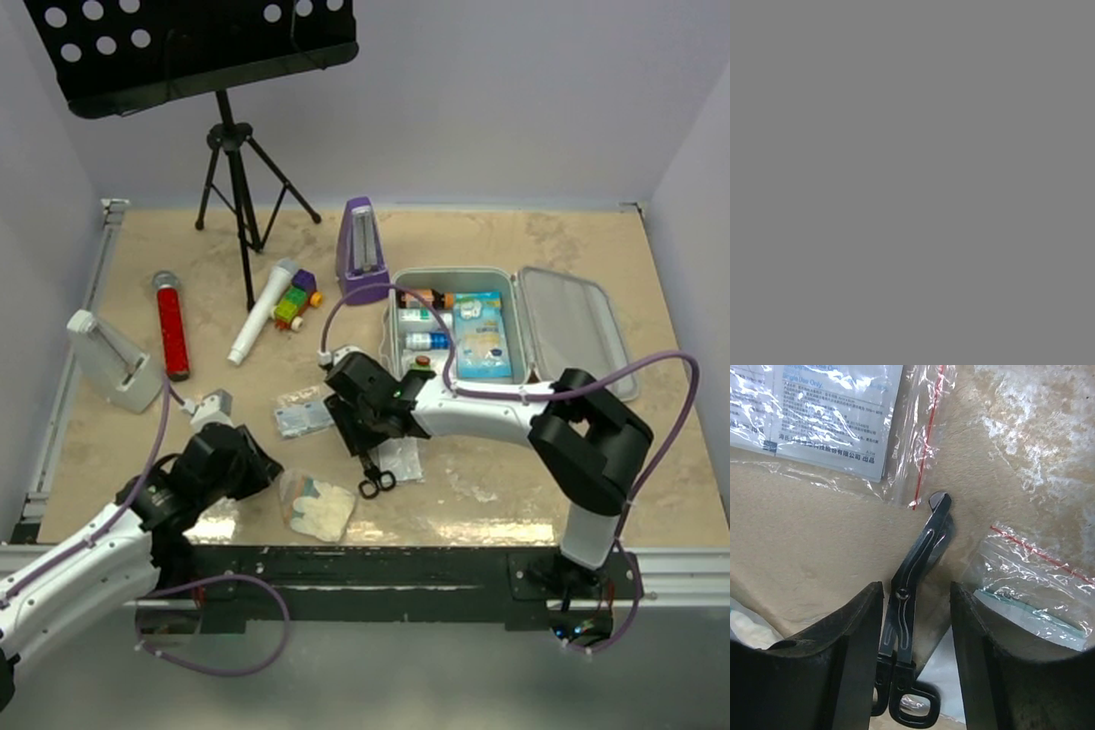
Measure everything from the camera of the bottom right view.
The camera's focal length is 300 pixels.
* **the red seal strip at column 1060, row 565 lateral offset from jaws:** right by 0.07 m
